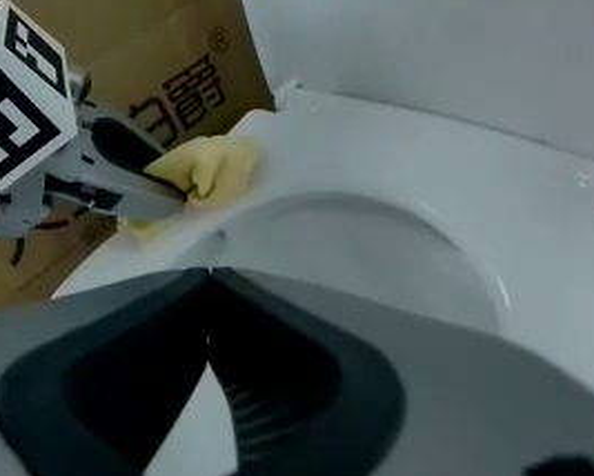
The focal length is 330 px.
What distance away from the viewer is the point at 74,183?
18.8cm

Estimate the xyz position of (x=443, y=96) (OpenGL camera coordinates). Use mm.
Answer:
(114, 96, -237)

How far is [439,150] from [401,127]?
35 mm

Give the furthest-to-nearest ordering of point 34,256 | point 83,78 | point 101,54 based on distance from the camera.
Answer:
1. point 34,256
2. point 101,54
3. point 83,78

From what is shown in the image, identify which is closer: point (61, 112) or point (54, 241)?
point (61, 112)

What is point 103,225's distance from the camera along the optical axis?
1.181ft

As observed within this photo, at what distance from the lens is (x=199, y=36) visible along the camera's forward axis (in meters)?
0.33

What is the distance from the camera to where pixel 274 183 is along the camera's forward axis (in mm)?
282

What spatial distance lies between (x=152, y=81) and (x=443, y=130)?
294 millimetres

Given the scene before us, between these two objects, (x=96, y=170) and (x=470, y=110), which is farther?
(x=470, y=110)

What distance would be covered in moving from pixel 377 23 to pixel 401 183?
0.12 metres

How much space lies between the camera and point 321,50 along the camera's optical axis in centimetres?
26.4

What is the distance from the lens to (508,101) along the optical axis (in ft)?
0.69

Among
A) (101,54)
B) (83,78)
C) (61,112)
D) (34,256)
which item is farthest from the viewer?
(34,256)

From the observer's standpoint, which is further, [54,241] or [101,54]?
[54,241]

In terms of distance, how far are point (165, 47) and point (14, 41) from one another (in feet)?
0.76

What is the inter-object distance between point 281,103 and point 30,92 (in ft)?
0.79

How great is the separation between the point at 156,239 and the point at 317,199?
5.43 inches

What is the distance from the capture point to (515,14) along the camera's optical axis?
163 mm

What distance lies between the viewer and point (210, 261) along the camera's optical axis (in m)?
0.34

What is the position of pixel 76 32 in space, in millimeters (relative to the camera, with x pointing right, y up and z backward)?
(-202, 180, -225)

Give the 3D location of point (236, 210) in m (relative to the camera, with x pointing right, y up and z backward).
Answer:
(-0.049, 0.022, -0.281)

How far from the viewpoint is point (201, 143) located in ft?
0.80
